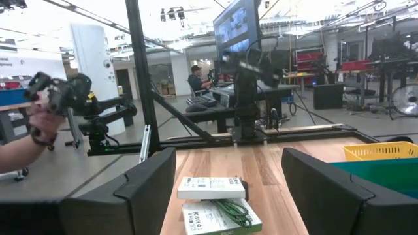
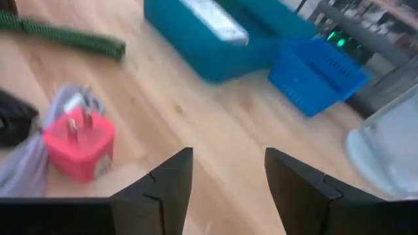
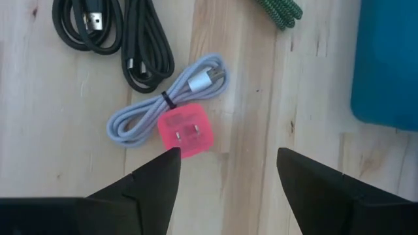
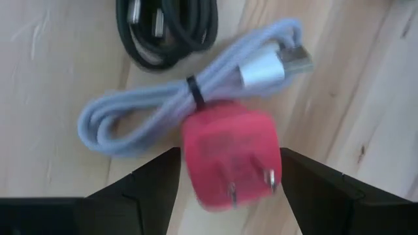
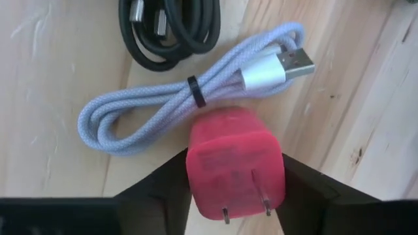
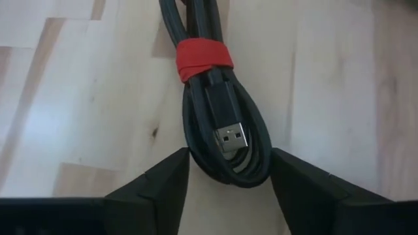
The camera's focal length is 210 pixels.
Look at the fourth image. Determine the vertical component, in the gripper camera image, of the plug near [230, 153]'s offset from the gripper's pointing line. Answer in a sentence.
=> Move 0.7 in up.
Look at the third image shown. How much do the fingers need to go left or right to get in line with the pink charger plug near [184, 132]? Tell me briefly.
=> 1.1 in to the left, approximately.
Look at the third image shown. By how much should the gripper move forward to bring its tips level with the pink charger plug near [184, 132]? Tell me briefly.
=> 1.4 in forward.
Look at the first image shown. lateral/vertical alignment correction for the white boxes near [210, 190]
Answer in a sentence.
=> Shift it 0.4 in to the left and 7.2 in down.
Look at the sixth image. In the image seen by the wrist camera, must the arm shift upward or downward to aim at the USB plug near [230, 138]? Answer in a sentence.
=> That's a move up.
